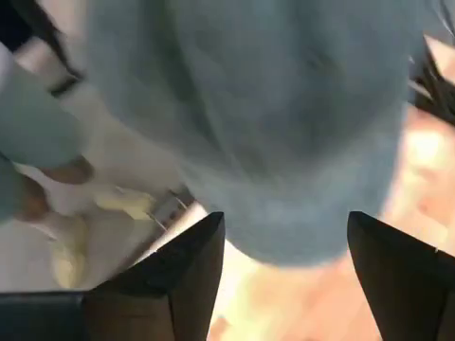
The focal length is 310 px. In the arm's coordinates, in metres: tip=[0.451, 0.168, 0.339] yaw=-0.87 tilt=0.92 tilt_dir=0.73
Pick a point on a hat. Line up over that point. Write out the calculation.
Hat: pixel (256, 123)
Going straight down, the gripper lands at: (280, 324)
Error right in the picture ≈ -0.012 m
Error up in the picture ≈ 0.026 m
Picture right, in the arm's axes = (cos(yaw), sin(yaw)) = (cos(-0.87), sin(-0.87)) = (0.645, -0.764)
Picture up, in the arm's axes = (-sin(yaw), cos(yaw)) = (0.764, 0.645)
Move = error right · picture right + error up · picture up = -0.012 · (0.645, -0.764) + 0.026 · (0.764, 0.645) = (0.012, 0.026) m
Goal = tip + move = (0.451, 0.168) + (0.012, 0.026) = (0.463, 0.194) m
Length of the move = √(0.012² + 0.026²) = 0.029 m
Lined up before moving (within 0.02 m)? 0.029 ≥ 0.02, so no
